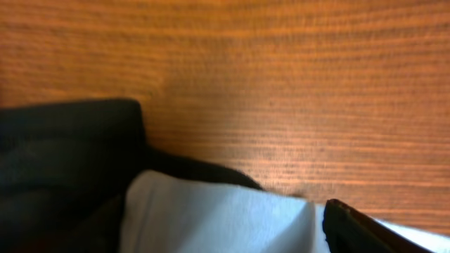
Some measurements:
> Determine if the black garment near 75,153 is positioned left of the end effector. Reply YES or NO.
YES.
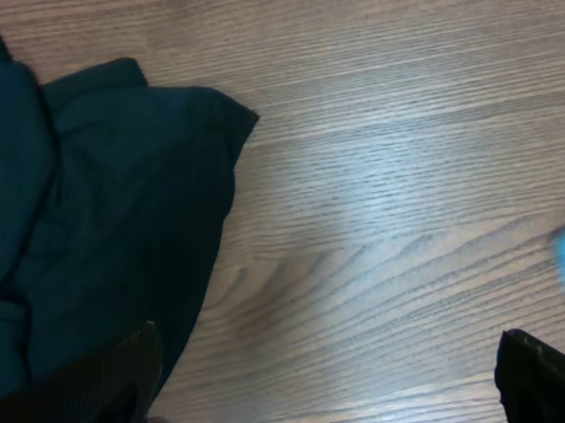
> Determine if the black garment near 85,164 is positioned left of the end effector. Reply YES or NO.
YES.
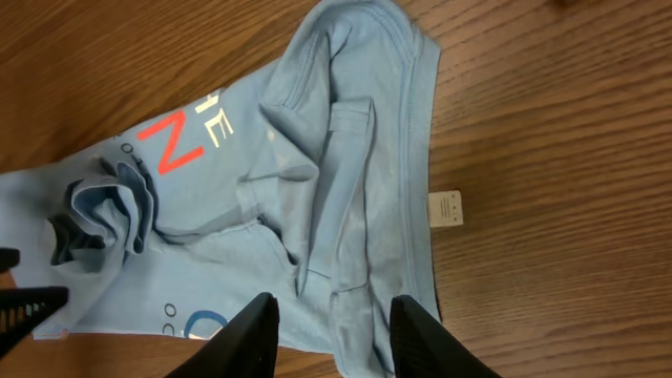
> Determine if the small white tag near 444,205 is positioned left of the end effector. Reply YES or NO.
NO.
